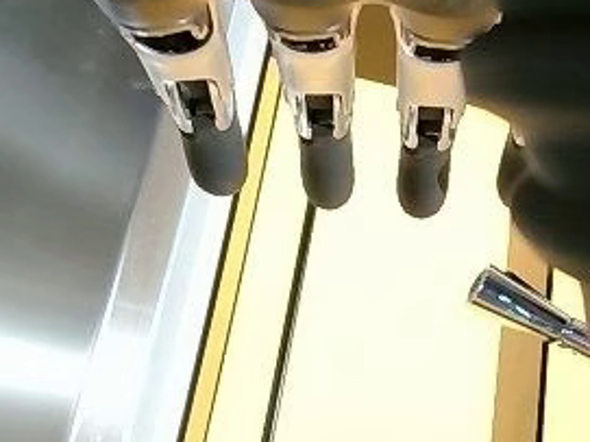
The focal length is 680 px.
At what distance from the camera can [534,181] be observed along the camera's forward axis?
0.215 ft

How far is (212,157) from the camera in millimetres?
177

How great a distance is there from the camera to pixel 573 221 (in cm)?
6.2

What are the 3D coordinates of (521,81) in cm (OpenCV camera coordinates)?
(2.0, -1.2, 6.0)

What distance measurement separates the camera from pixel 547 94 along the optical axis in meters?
0.059

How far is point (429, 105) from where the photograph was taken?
16.0 cm

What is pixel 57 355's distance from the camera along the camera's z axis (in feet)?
1.395

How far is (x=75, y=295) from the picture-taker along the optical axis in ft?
1.448

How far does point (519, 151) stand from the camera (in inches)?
2.83

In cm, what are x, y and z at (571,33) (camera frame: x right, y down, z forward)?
(2.2, -1.5, 5.6)

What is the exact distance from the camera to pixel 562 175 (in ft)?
0.203
